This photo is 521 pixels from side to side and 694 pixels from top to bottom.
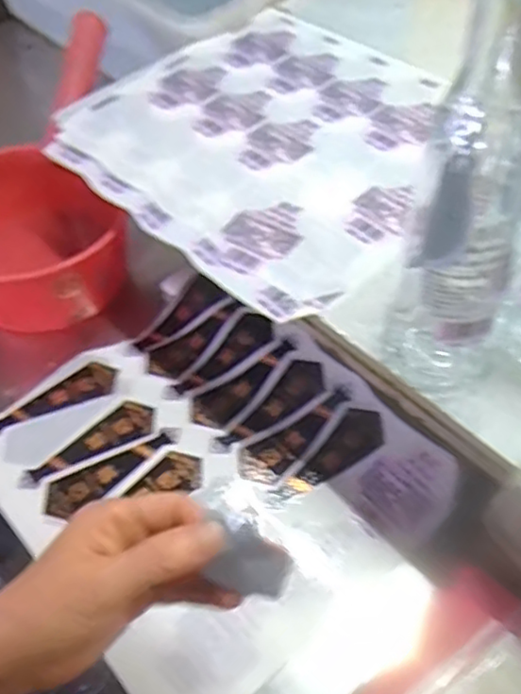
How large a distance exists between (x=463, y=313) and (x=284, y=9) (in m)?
0.492

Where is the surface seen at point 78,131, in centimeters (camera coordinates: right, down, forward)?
(-15.1, -17.8, 57.4)

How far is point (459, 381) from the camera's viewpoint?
0.370 meters

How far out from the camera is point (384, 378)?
0.391 meters

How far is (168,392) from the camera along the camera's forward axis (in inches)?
20.69

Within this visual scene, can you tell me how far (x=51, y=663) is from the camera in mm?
277

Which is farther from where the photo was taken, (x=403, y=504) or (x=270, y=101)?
(x=270, y=101)

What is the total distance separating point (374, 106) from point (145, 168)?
0.644ft

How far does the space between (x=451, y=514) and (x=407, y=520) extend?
31mm

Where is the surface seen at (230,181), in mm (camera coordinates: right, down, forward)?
(-22, -125, 509)

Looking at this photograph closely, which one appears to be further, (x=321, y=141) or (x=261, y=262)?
(x=321, y=141)

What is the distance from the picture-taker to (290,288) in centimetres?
43.1

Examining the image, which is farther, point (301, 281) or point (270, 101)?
point (270, 101)

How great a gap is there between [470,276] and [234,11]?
503 millimetres

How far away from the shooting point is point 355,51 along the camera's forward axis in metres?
0.617

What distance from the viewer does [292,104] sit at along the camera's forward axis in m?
0.569

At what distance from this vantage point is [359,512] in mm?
444

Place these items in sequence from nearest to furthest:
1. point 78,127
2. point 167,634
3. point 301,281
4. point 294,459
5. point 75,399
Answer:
point 167,634
point 301,281
point 294,459
point 75,399
point 78,127

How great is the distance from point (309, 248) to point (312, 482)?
0.549 feet

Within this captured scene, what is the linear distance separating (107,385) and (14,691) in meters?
0.281

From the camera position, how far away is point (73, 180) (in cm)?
66.1

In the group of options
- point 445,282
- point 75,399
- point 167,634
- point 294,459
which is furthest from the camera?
point 75,399

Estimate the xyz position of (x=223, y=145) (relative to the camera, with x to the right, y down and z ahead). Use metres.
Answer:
(-0.029, -0.161, 0.545)
